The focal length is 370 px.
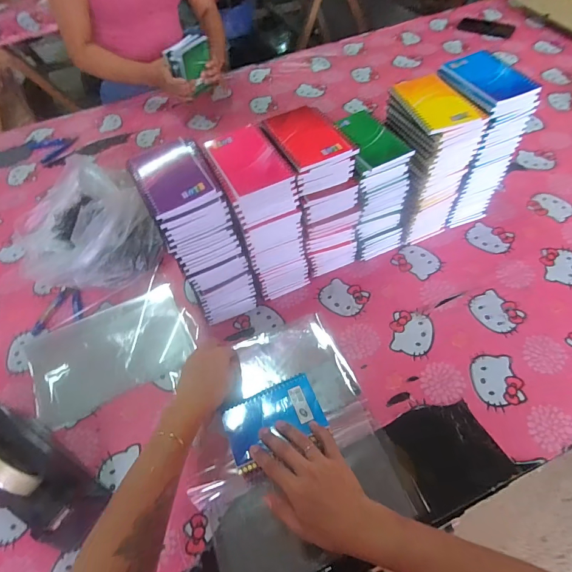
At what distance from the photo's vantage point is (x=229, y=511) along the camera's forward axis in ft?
1.677

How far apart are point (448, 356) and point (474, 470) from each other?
167 mm

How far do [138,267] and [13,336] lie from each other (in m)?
0.260

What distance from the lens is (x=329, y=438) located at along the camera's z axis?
484mm

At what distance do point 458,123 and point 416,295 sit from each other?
28.9cm

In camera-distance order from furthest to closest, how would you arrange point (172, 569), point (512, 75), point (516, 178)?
point (516, 178) → point (512, 75) → point (172, 569)

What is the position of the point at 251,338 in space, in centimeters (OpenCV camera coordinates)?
(-6.1, 9.1, 65.0)

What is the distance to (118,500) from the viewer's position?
0.366m

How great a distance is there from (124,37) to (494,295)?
3.829 ft

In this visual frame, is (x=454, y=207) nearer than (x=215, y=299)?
No

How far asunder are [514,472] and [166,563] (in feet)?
1.588

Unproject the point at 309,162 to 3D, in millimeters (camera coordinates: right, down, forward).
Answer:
(33, -169, 511)

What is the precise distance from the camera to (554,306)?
65.4 cm

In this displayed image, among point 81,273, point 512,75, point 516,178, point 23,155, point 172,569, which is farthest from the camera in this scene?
point 23,155

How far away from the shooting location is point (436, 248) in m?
0.739

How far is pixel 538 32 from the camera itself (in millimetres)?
1193

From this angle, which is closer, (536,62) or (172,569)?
(172,569)

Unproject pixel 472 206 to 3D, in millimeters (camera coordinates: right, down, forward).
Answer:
(369, -157, 740)

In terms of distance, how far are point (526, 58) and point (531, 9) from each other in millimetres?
240

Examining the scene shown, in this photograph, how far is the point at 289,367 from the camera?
2.042 feet

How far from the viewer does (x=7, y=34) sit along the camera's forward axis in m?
1.698

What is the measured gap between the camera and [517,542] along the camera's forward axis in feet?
4.022

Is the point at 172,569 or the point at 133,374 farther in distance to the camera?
the point at 133,374
